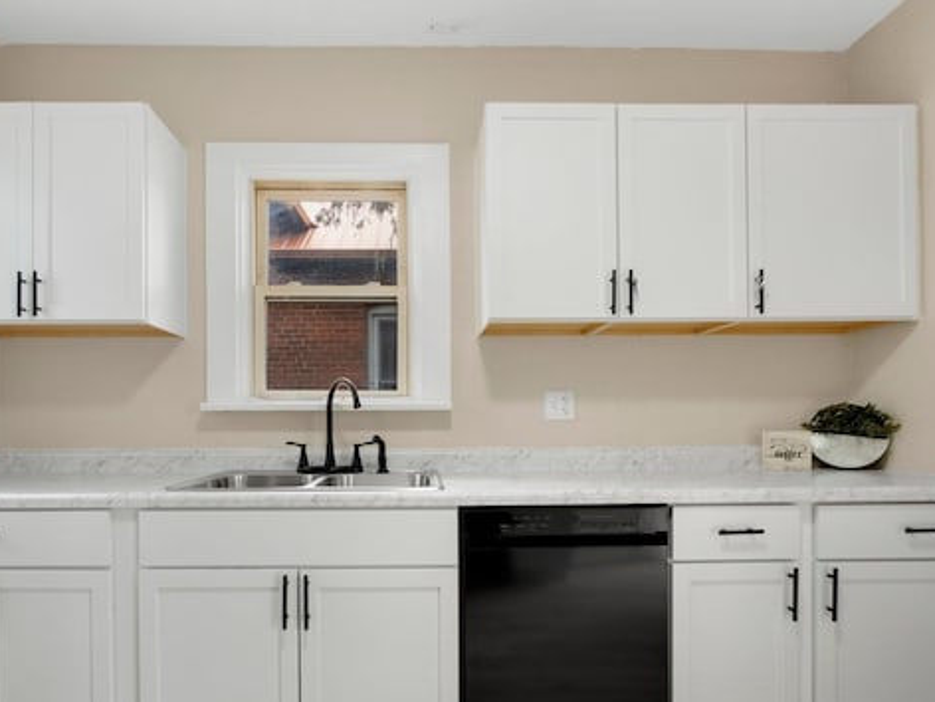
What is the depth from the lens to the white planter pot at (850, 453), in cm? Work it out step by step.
Edge pixels: (809, 440), (890, 447)
Real size across the view: about 28.6 cm
Apparent size = sqrt((890 - 809)^2 + (447 - 440)^2) = 81 px
Focal length: about 770 px
Distance = focal length * real size / apparent size = 770 * 28.6 / 81 = 271.9 cm
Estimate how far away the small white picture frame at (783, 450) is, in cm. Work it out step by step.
Edge pixels: (760, 450), (812, 450)
Real size across the view: about 18.8 cm
Apparent size = 812 - 760 = 52 px
Distance = focal length * real size / apparent size = 770 * 18.8 / 52 = 278.4 cm
